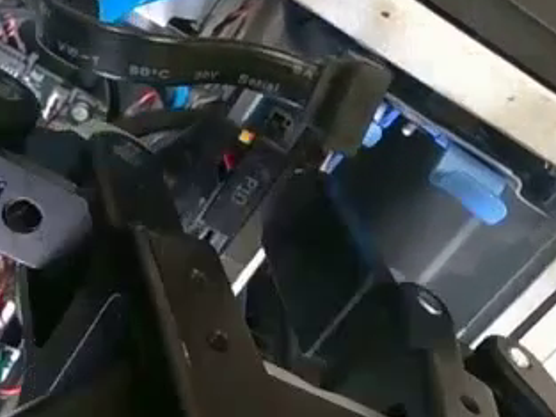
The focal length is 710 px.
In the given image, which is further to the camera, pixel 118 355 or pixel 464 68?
pixel 464 68

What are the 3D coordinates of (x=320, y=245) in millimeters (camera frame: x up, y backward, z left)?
(-7, -138, -8)

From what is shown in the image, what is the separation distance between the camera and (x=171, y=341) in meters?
0.080

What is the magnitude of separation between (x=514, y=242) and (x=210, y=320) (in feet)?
0.315

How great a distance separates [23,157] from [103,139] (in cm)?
1.6

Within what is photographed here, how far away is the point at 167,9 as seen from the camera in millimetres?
186

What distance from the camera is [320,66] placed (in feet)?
0.347

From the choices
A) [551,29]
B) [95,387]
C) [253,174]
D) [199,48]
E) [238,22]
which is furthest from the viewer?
[238,22]

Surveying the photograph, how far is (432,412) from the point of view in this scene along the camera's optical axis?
93mm

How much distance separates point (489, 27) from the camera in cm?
12.2

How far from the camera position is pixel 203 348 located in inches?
3.19

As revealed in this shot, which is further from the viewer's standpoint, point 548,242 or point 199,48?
point 548,242

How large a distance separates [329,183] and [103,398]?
0.086m

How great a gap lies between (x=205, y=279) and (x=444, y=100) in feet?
0.233

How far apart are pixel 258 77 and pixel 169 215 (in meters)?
0.025

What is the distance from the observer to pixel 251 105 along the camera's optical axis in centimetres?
14.7

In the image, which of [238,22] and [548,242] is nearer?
[548,242]

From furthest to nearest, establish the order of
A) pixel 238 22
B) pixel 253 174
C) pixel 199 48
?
pixel 238 22, pixel 253 174, pixel 199 48

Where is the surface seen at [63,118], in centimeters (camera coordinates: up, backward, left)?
(3.7, -28.5, 8.9)

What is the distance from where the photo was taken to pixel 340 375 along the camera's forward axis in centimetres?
11.7

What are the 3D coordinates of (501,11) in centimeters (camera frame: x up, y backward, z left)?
(3.3, -12.1, -3.8)

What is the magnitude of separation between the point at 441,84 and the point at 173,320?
0.229 feet

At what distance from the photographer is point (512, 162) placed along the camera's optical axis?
0.149 metres
